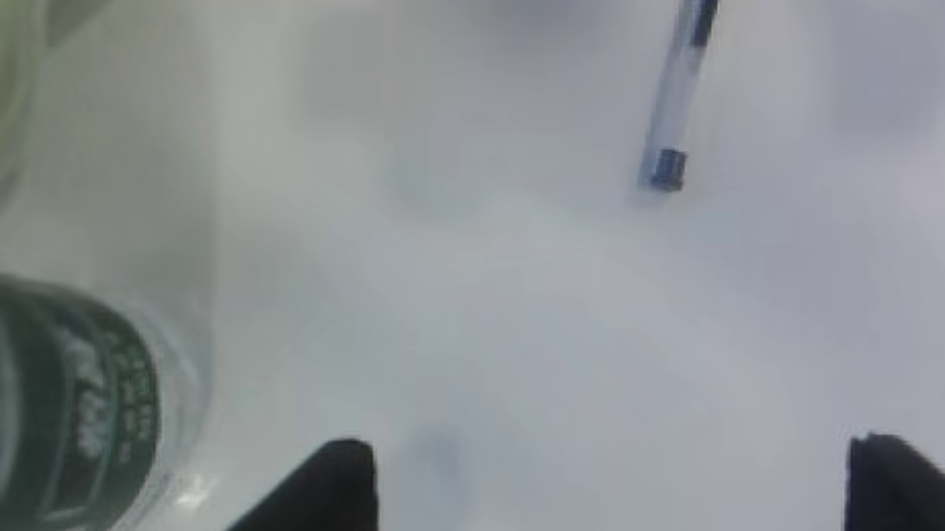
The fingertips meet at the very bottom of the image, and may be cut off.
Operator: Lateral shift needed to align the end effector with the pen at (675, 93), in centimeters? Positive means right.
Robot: 1.8
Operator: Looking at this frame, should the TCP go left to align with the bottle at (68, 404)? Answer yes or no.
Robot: Yes.
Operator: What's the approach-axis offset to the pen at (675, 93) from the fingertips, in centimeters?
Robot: 14.9
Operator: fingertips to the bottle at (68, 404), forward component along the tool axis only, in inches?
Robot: 2.1
